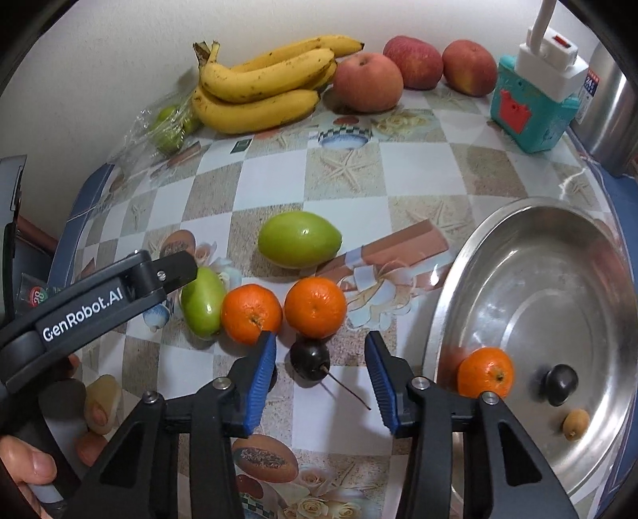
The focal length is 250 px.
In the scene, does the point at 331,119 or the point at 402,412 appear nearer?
the point at 402,412

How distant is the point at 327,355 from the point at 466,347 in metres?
0.088

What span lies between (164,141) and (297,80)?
0.650 feet

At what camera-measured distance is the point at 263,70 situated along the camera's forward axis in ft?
0.609

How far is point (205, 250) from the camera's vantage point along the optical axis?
203mm

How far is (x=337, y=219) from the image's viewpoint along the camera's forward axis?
180 millimetres

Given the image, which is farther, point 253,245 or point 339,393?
point 253,245

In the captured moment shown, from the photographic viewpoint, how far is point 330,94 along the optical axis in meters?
0.242

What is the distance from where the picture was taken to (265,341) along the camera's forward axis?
0.104 metres

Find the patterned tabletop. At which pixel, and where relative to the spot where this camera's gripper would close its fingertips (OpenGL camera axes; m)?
(419,176), offset (0.081, 0.116, -0.046)

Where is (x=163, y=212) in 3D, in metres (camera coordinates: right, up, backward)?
(-0.178, 0.071, -0.236)

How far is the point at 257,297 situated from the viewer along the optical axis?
5.60 inches

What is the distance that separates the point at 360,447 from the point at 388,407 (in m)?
0.086

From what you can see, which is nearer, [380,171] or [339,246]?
[339,246]

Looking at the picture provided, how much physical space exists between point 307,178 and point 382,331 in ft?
0.450

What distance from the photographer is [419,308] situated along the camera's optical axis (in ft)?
0.484

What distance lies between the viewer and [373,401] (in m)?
0.136

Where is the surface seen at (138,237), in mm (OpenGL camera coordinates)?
(-219, 45, -238)
